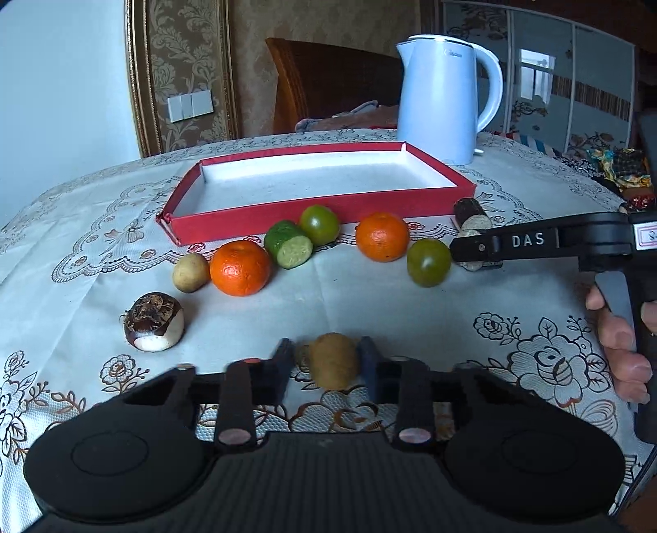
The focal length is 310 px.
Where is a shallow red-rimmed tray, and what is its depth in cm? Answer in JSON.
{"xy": [236, 195], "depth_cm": 36.4}
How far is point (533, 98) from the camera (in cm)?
240.7
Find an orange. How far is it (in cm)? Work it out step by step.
Position in the image: (240, 267)
Opposite edges: (210, 268), (271, 268)
Span in the image = 271 - 210 = 61 px
Physical span ≈ 4.3 cm
Distance from the camera = focal length * physical span / span in the image = 310 * 4.3 / 61 = 21.9 cm
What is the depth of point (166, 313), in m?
0.168
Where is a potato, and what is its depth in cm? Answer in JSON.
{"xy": [190, 276], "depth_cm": 20.9}
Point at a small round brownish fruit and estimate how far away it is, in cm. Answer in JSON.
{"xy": [154, 324], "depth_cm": 16.0}
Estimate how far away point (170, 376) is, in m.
0.085
